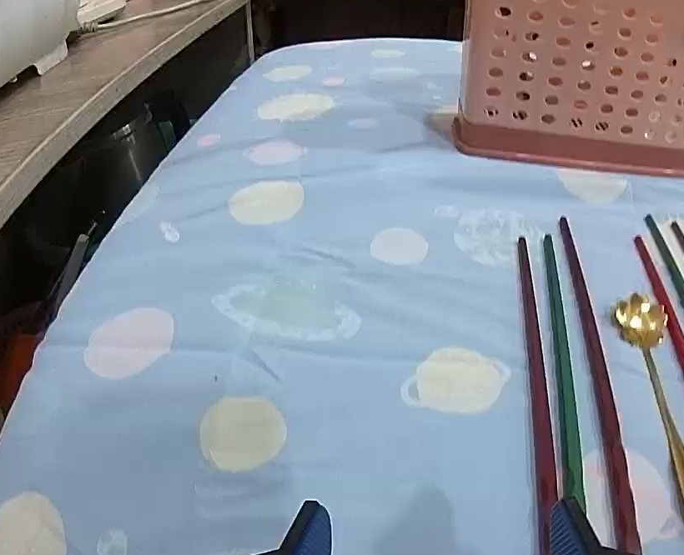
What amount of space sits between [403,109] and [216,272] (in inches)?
8.43

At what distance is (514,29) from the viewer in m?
0.273

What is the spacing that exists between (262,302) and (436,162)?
0.155m

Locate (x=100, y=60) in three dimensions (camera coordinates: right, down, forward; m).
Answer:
(-0.218, -0.197, 0.390)

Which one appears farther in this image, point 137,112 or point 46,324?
point 137,112

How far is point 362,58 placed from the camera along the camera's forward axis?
0.498m

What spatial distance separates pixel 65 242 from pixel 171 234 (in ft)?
1.256

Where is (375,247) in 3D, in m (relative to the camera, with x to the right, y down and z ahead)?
(0.017, -0.015, 0.266)

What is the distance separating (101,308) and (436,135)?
0.248m

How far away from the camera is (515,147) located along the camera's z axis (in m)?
0.328

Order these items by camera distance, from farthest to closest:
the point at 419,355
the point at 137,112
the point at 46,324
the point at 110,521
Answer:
the point at 137,112
the point at 46,324
the point at 419,355
the point at 110,521

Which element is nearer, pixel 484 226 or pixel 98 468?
pixel 98 468

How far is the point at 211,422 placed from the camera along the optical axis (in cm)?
19.6

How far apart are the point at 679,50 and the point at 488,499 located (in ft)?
0.965

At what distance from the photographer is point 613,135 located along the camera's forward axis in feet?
1.002

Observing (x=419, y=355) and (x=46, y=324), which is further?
(x=46, y=324)

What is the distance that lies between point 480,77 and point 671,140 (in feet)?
0.472

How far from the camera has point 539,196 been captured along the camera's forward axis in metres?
0.295

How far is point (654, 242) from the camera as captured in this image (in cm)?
26.0

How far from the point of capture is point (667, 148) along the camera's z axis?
307 mm

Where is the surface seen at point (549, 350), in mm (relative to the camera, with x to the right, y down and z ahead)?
(90, 30, 210)

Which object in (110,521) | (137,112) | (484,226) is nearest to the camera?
(110,521)

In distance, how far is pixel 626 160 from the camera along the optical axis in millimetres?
316
